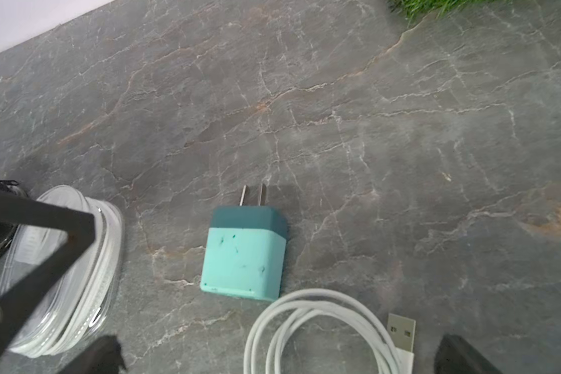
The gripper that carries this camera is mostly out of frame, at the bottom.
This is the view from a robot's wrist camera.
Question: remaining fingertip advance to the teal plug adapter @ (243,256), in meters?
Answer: The remaining forward travel before the fingers are even with the teal plug adapter @ (243,256) is 0.078 m.

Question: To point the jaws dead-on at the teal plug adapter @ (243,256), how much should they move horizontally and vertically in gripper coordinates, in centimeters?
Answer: The in-plane displacement from the gripper axis to the teal plug adapter @ (243,256) amounts to 1.8 cm to the left and 3.2 cm down.

